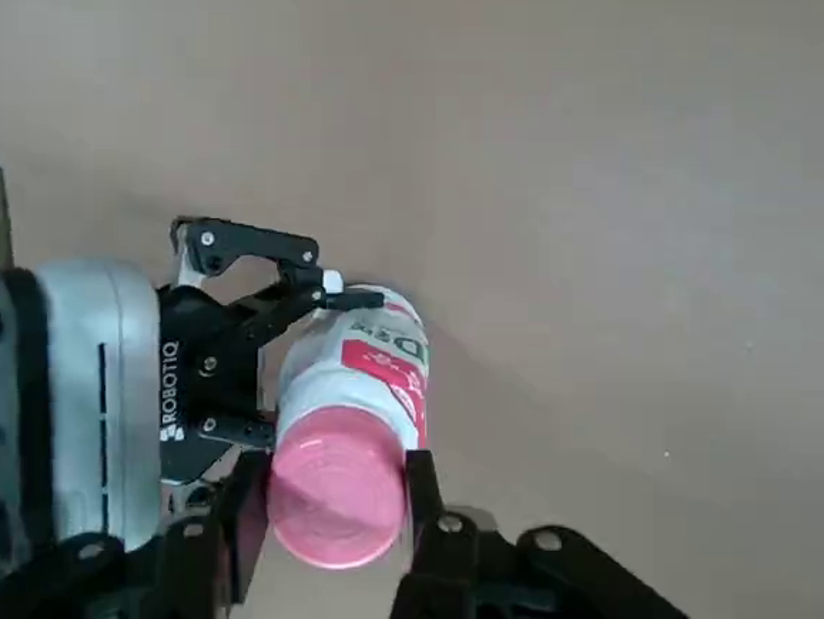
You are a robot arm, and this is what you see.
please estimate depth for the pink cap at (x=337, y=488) 5.7in.
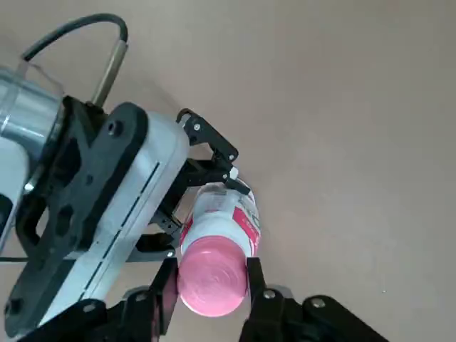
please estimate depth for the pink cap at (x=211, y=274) 5.7in.
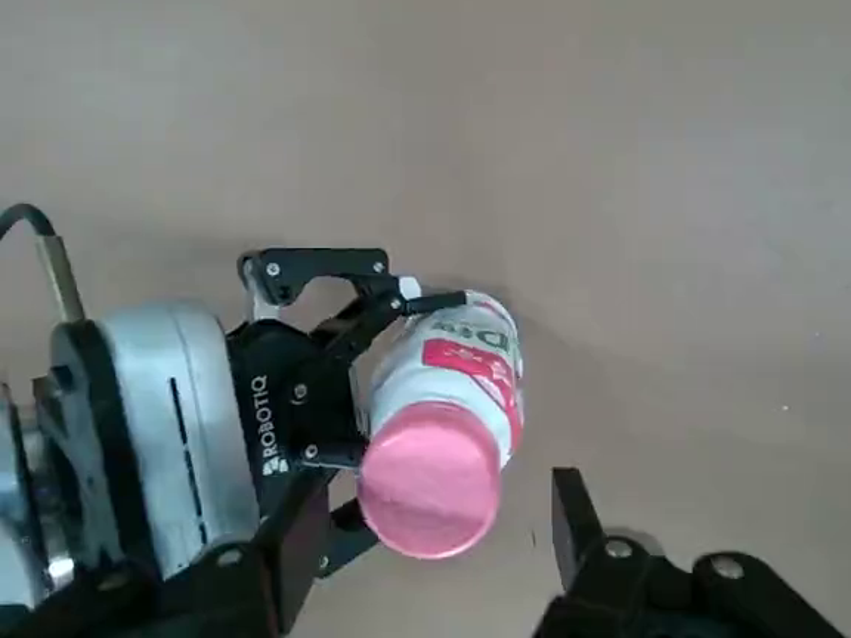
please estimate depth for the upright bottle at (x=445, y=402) 6.8in.
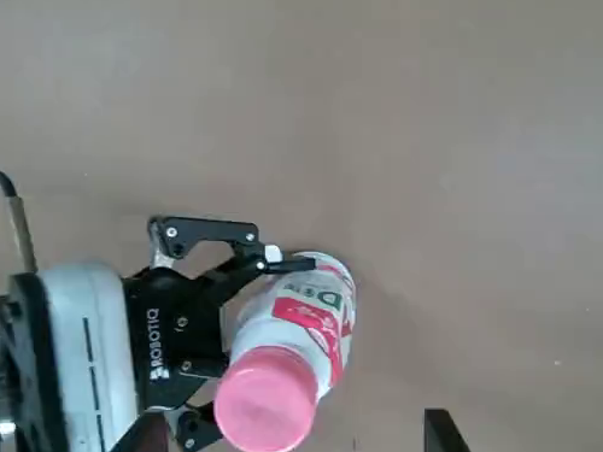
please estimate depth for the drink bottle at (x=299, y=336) 8.2in.
